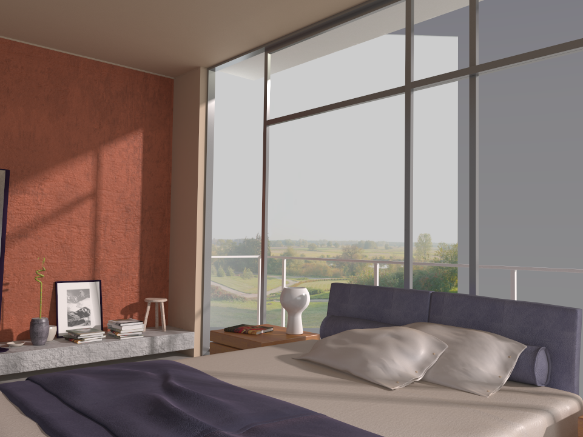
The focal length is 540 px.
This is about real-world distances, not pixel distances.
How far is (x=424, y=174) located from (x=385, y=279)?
479cm

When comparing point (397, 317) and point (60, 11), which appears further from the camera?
point (60, 11)

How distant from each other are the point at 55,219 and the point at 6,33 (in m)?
1.80

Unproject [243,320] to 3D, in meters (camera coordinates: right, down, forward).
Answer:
(-2.01, 4.27, 22.56)

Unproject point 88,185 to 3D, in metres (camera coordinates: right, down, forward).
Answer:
(-2.11, -0.35, 5.64)

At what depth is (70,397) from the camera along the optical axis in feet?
7.23

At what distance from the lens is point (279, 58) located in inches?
221

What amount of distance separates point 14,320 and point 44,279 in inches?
18.2

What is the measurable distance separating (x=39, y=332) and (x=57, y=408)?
3.12m

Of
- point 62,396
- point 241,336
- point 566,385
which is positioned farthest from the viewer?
point 241,336

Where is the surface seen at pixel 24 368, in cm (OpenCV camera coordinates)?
(-230, 129, 465)

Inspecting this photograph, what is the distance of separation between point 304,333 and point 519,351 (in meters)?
1.75

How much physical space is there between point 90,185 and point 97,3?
1956 mm

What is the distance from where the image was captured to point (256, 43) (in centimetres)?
519

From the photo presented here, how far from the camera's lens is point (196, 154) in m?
5.89

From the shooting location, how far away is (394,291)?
11.3 ft

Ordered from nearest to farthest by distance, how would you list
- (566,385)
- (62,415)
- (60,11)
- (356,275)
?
(62,415) < (566,385) < (60,11) < (356,275)

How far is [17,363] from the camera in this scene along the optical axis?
15.2ft

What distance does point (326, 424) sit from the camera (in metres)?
1.93

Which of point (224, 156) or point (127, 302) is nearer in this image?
point (127, 302)

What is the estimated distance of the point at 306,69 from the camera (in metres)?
23.1

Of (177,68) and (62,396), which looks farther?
(177,68)

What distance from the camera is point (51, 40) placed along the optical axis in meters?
5.23
